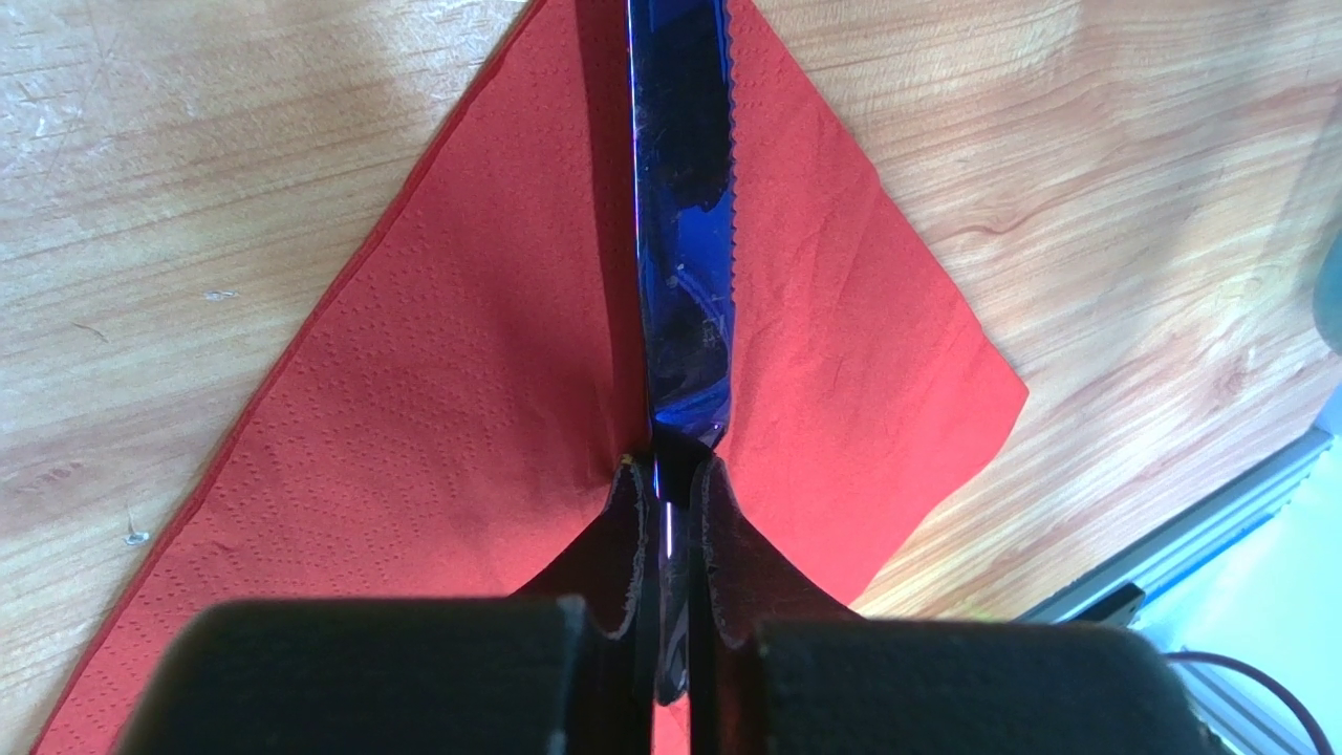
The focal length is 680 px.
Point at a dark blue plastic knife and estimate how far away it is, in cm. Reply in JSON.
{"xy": [680, 237], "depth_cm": 11.4}
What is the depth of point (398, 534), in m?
0.13
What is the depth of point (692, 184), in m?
0.11
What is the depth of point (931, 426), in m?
0.20
